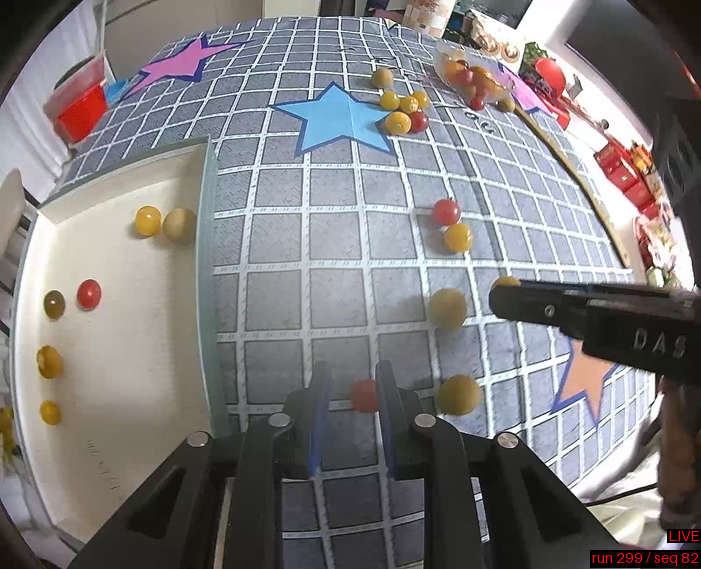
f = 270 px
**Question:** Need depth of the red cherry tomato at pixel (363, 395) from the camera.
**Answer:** Around 14.1 cm.

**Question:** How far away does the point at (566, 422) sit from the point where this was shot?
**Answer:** 16.2 cm from the camera.

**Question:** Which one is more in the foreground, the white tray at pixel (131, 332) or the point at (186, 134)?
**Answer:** It's the white tray at pixel (131, 332).

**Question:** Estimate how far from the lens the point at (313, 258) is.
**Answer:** It's roughly 16.9 cm from the lens.

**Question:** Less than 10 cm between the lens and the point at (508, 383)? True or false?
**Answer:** False

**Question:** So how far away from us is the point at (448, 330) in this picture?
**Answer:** Roughly 15.9 cm.

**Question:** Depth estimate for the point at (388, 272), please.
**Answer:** I'd say 17.6 cm.

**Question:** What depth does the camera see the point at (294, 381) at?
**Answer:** It's roughly 14.7 cm from the lens.

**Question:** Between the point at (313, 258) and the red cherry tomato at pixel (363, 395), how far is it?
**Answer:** 8.9 cm

